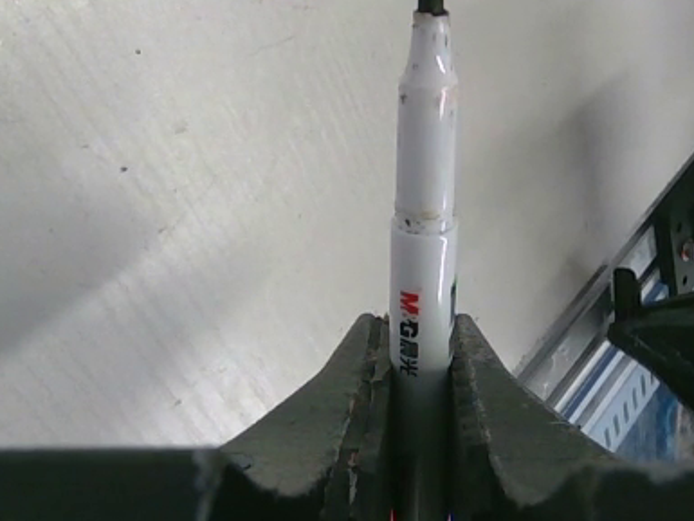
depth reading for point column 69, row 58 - 0.16 metres
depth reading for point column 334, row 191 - 0.22 metres
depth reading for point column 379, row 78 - 0.22 metres
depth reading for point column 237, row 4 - 0.18 metres
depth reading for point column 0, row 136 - 0.15 metres
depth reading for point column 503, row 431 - 0.08 metres
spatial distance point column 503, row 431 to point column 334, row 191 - 0.14 metres
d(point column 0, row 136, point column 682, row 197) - 0.34 metres
